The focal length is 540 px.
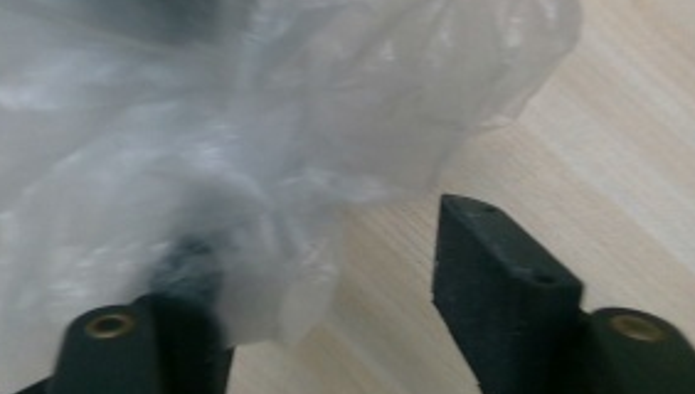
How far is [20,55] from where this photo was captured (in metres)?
0.16

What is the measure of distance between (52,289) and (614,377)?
0.14 meters

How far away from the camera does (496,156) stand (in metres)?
0.16

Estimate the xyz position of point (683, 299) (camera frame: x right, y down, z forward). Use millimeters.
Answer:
(94, 29, 160)

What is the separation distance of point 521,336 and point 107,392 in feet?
0.18

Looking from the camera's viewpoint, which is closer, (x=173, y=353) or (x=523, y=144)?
(x=173, y=353)

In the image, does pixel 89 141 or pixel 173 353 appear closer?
pixel 173 353

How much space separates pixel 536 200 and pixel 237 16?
10.4cm

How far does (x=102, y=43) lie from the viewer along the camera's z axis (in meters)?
0.16

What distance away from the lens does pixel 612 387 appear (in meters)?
0.06

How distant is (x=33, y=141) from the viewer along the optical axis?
0.503 ft

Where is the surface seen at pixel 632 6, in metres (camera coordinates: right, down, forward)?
(0.085, -0.058, 0.172)

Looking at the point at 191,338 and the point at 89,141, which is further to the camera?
the point at 89,141

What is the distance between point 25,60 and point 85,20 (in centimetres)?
2.2

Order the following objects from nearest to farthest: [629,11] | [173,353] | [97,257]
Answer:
[173,353], [97,257], [629,11]

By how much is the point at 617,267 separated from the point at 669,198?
0.03m

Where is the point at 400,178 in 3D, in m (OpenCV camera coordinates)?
(0.014, -0.005, 0.154)

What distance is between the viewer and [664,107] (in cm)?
16.8

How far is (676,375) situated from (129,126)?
0.14m

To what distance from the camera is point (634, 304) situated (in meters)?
0.16

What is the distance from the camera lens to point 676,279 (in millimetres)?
161

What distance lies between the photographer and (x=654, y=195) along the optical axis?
6.45 inches

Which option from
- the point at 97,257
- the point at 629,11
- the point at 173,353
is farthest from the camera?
the point at 629,11
